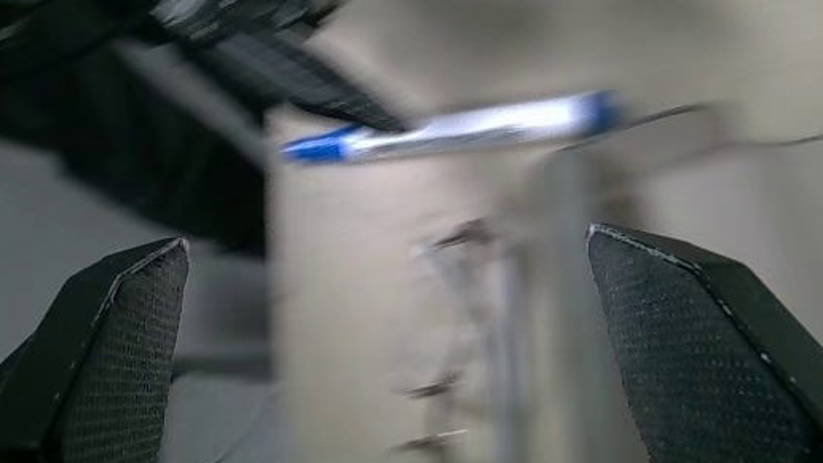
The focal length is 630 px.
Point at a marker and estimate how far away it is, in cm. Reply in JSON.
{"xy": [568, 117], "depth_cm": 21.6}
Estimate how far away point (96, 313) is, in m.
0.070
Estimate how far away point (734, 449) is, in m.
0.068
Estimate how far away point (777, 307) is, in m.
0.070
